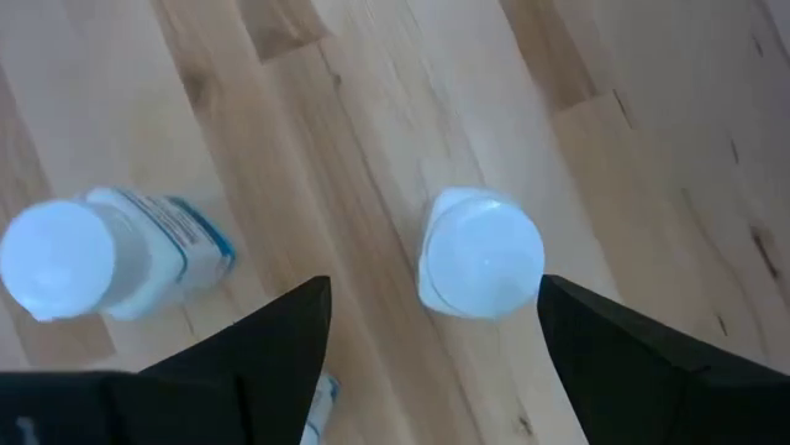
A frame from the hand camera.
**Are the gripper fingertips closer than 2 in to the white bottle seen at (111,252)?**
no

